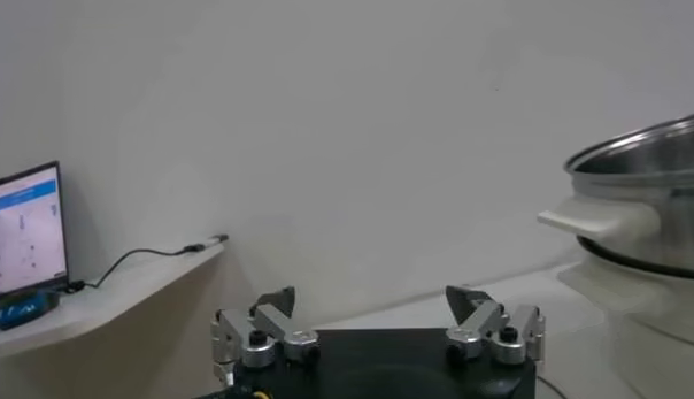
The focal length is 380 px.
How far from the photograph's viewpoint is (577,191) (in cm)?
32.8

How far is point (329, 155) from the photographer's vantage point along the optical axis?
678 millimetres

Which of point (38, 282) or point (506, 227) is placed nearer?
point (506, 227)

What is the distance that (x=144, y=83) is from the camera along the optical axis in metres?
0.703

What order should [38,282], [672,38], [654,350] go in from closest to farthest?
1. [654,350]
2. [672,38]
3. [38,282]

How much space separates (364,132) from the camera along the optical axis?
0.664 metres

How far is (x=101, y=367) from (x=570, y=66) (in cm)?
108.4

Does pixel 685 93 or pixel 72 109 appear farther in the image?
pixel 72 109

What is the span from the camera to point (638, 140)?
41.4 centimetres

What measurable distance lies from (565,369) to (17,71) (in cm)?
103.0

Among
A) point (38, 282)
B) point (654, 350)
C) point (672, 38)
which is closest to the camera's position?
point (654, 350)

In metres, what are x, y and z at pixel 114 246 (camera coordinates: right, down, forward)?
(-0.471, 0.095, 0.763)

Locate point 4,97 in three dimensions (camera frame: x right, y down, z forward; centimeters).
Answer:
(-67.3, -20.0, 74.6)

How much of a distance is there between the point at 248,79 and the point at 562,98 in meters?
0.536

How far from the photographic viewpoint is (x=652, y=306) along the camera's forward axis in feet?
0.855

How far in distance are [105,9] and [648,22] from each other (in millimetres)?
923

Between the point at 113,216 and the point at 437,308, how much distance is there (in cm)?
64.9

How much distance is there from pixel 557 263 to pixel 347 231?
0.377m

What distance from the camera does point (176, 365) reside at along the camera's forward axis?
784 millimetres

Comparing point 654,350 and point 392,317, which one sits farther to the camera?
point 392,317

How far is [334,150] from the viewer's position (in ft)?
2.216

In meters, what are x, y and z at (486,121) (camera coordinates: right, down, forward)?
(0.236, -0.132, 0.636)

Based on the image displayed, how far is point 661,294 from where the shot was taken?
10.23 inches
